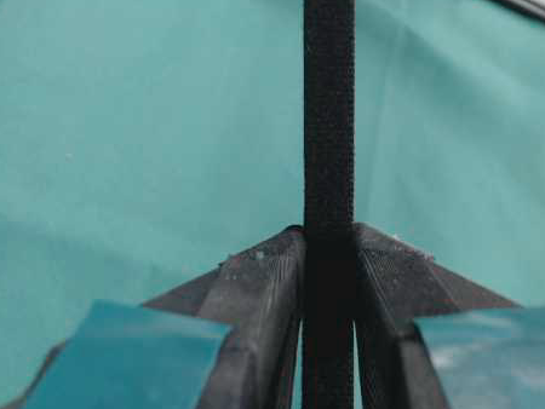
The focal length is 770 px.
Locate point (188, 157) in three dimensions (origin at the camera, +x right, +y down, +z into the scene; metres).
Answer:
(-0.047, -0.026, 0.436)

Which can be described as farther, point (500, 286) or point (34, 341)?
point (500, 286)

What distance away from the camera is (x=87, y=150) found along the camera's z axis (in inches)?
16.23

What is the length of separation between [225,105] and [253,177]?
54 millimetres

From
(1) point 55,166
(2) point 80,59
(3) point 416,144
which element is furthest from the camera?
(3) point 416,144

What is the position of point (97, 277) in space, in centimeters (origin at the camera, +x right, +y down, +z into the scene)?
(-8.3, 3.5, 37.0)

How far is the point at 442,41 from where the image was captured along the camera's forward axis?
1.989 feet

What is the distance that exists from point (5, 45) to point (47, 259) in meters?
0.140

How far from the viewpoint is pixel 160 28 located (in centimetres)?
49.0

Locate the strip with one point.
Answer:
(330, 90)

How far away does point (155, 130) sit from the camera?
0.439m

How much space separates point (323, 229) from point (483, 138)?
0.427 meters

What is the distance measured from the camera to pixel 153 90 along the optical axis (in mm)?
456

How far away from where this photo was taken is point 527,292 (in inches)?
18.70

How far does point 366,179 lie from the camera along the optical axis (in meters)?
0.480

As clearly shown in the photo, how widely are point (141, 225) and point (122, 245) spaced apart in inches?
0.62

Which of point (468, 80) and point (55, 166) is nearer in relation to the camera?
point (55, 166)

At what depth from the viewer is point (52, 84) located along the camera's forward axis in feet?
1.413
